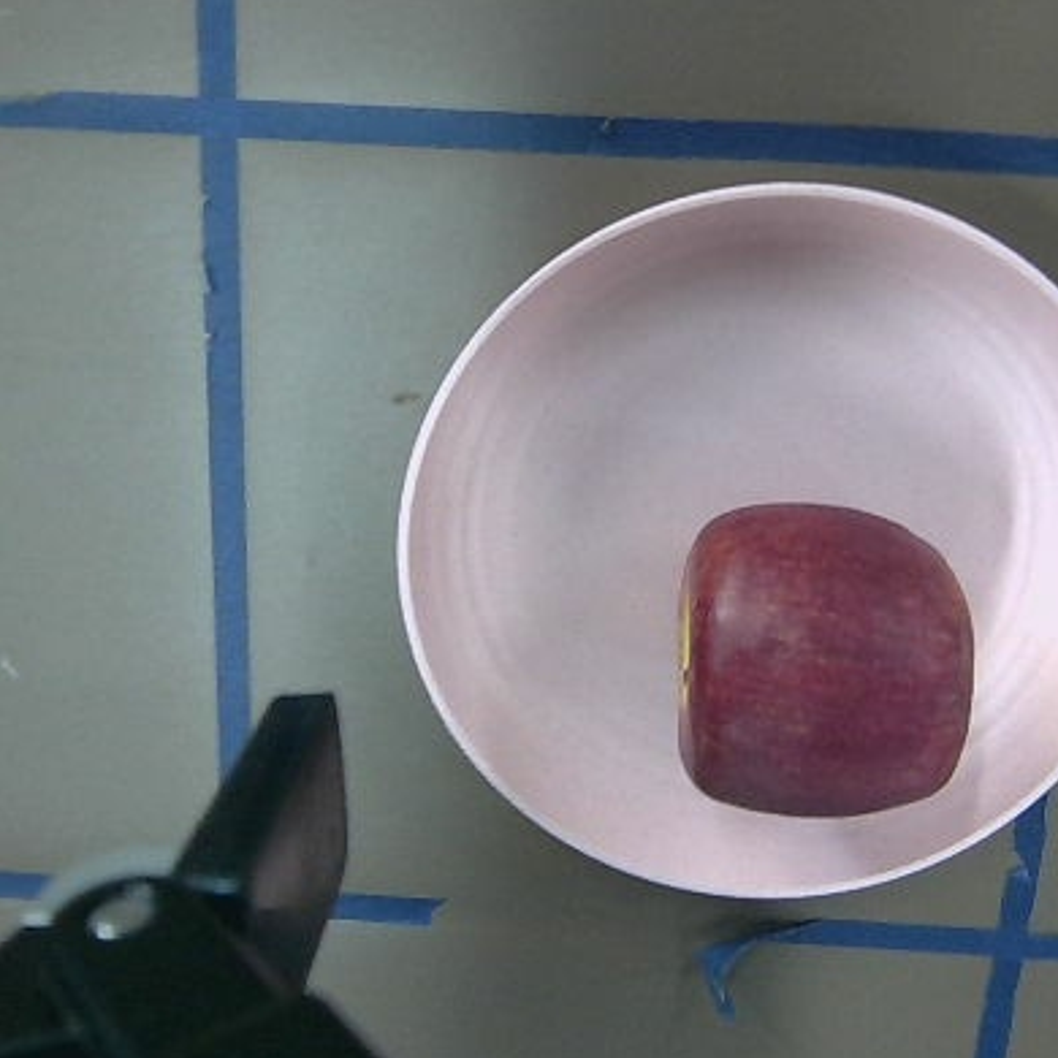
Q: When carrying the small deep pink bowl at pixel column 747, row 345 past obstacles, does the arm need less clearance than with the dark red apple?
a. yes b. no
A: b
Q: Which side, left or right, should the arm veer to avoid clipping the dark red apple?
a. right b. left
A: b
Q: If your backpack had only a little room left, which would be easier to squeeze in: the dark red apple or the small deep pink bowl at pixel column 747, row 345?
a. the small deep pink bowl b. the dark red apple
A: b
Q: Scanning sideways across the image, starting from which edge, right or left, would the dark red apple turn up later?
a. right b. left
A: b
Q: Which side of the image, right or left, is farther from the small deep pink bowl at pixel column 747, row 345?
a. right b. left
A: b
